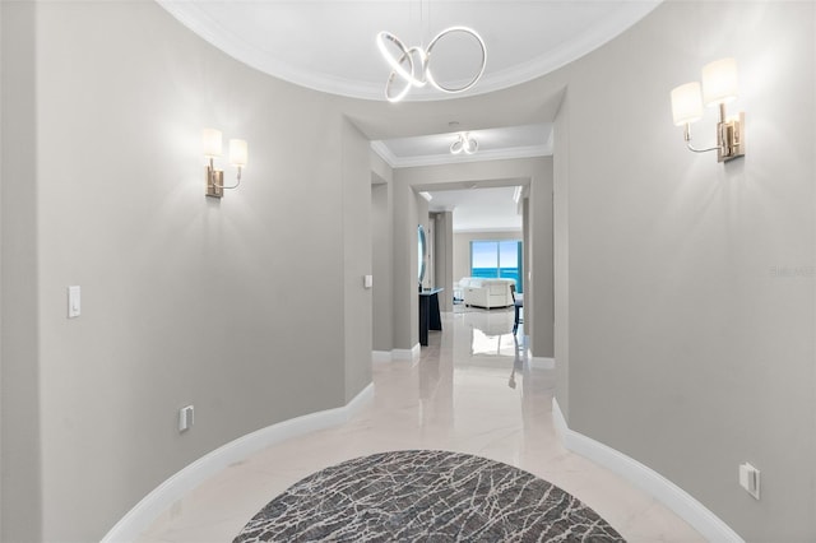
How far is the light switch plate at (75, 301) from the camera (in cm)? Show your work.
Edge pixels: (74, 285), (74, 318)
True size ~ 13.0 cm
Apparent size = 318 - 285 = 33 px
Focal length ~ 400 px
Depth = focal length * true size / apparent size = 400 * 13.0 / 33 = 157.6 cm
